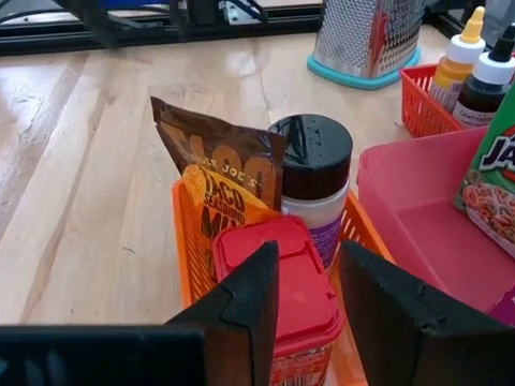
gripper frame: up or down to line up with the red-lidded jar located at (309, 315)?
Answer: down
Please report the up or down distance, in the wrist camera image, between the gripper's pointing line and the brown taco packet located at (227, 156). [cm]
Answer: up by 1.4cm
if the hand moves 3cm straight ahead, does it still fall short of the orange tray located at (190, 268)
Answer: yes
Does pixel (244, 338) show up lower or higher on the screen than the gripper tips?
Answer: lower
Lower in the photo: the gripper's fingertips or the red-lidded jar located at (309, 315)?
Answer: the red-lidded jar located at (309, 315)
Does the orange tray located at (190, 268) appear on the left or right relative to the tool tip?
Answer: left
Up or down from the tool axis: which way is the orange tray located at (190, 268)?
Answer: down
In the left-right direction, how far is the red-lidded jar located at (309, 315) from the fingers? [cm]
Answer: right by 0.4cm
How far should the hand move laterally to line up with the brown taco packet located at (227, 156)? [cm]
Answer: left by 3.3cm
